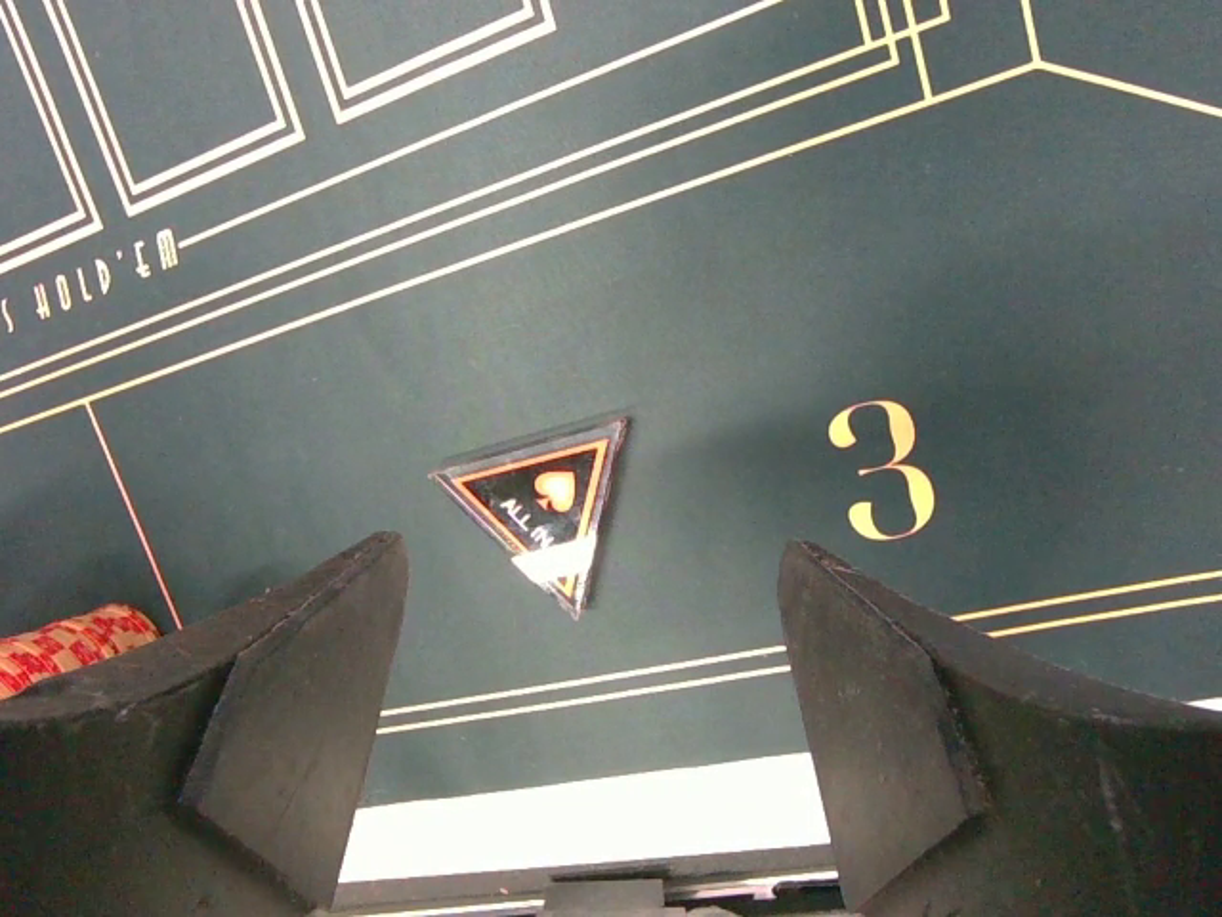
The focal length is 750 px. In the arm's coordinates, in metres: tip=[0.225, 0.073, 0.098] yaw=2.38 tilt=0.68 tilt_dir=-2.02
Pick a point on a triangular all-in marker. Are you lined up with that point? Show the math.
Triangular all-in marker: pixel (537, 491)
Spot straight below the gripper: (669, 447)
Error right in the image ≈ -0.042 m
Error up in the image ≈ -0.017 m
Image right, in the arm's axes = (cos(yaw), sin(yaw)) = (cos(2.38), sin(2.38)) = (-0.724, 0.690)
Image up, in the arm's axes = (-sin(yaw), cos(yaw)) = (-0.690, -0.724)
Move = error right × image right + error up × image up = -0.042 × (-0.724, 0.690) + (-0.017) × (-0.690, -0.724) = (0.042, -0.017) m
New position = tip + move = (0.225, 0.073) + (0.042, -0.017) = (0.267, 0.056) m
Distance to move = √(0.042² + (-0.017)²) = 0.045 m
Lined up (within 0.02 m)? 0.045 ≥ 0.02, so no
